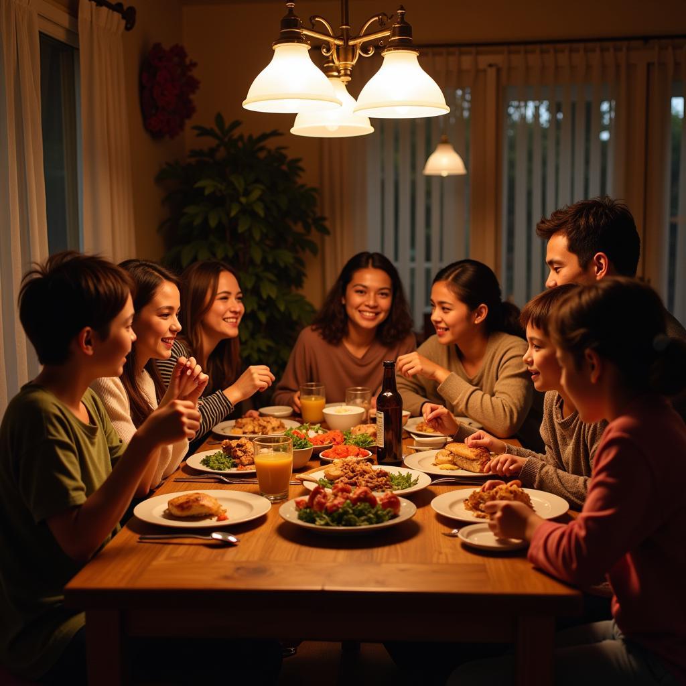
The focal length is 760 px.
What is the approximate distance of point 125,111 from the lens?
3.70m

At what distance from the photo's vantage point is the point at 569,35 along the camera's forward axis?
4.69 m

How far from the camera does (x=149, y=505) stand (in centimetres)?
168

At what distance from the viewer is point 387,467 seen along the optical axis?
77.2 inches

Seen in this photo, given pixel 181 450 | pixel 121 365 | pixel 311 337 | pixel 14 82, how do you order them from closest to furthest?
1. pixel 121 365
2. pixel 181 450
3. pixel 14 82
4. pixel 311 337

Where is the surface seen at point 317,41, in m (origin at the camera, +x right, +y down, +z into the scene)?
(-0.16, -1.89, 4.73)

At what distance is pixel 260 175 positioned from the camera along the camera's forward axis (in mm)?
4238

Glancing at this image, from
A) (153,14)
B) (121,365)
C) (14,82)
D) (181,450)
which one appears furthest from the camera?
(153,14)

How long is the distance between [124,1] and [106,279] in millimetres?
2911

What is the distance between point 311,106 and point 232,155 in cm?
236

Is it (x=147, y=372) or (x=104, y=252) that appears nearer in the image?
(x=147, y=372)

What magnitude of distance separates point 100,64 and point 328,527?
2.78m

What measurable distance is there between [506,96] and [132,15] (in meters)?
2.34

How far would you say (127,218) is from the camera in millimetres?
3791

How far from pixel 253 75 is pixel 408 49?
312 cm

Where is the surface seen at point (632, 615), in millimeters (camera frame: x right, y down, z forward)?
(511, 481, 1336)

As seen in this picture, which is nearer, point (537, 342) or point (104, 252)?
point (537, 342)

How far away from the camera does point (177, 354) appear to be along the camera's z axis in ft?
8.79

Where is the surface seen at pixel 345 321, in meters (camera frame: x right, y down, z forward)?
(0.01, -0.10, 3.41)

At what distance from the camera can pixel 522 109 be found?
15.8 feet

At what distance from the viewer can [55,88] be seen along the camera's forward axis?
11.1 ft

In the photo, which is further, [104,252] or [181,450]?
[104,252]

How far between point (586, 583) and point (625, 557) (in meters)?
0.13
